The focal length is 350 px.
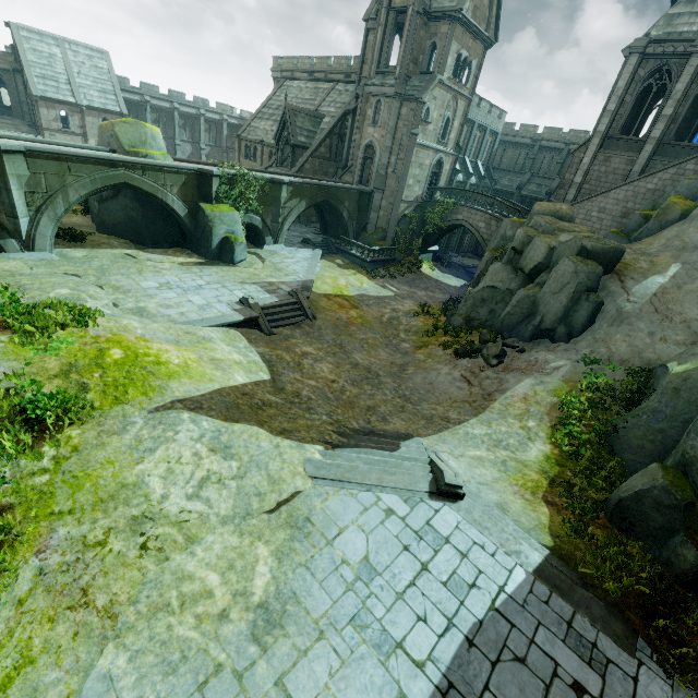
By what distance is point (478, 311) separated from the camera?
2148 centimetres

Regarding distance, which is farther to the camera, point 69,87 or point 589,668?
point 69,87

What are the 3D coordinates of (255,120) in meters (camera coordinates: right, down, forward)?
(-11.10, -27.19, 41.53)

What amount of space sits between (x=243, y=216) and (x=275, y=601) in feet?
75.8

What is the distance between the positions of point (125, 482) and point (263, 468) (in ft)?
9.46

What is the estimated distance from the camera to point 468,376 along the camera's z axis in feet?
53.4

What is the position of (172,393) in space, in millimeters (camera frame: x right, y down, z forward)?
(-4814, 1207, 9539)

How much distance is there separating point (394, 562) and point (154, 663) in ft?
14.8

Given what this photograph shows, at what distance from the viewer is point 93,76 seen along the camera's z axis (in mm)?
40062

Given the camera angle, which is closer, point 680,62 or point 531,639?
point 531,639

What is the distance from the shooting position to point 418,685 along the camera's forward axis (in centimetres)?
578

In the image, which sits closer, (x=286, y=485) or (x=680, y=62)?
(x=286, y=485)

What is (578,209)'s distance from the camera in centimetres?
2577

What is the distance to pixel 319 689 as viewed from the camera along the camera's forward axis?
5.50 m

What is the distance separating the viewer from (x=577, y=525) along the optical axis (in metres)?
9.21

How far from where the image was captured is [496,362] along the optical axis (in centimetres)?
1631

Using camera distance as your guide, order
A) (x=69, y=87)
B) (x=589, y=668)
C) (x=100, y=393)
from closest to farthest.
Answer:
(x=589, y=668), (x=100, y=393), (x=69, y=87)

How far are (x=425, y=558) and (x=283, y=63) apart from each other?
173ft

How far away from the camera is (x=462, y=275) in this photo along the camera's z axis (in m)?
37.9

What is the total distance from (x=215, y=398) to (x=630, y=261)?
2020 centimetres

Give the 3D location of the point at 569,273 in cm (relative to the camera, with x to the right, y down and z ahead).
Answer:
(994, -341, 1571)

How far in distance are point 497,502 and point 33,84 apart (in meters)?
55.3

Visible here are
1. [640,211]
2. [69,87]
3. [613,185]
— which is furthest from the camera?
[69,87]
